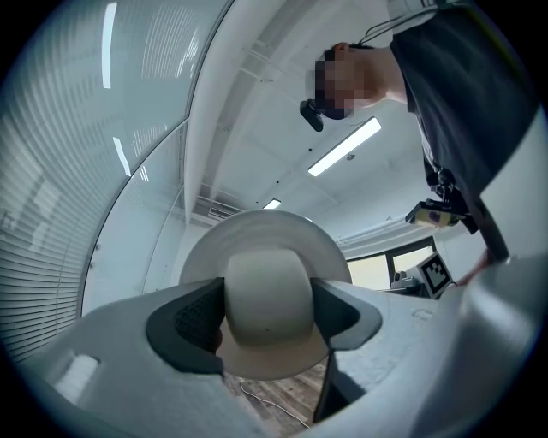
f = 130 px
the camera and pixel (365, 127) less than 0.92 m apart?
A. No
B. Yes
A. No

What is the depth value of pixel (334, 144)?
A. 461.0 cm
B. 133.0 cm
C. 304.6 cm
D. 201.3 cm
D. 201.3 cm

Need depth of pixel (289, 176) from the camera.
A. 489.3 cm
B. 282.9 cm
B. 282.9 cm

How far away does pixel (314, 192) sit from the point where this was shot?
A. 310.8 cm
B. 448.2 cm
A. 310.8 cm

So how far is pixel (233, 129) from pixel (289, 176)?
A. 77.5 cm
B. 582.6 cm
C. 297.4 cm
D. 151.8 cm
D. 151.8 cm

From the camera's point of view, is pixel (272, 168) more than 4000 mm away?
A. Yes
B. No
B. No

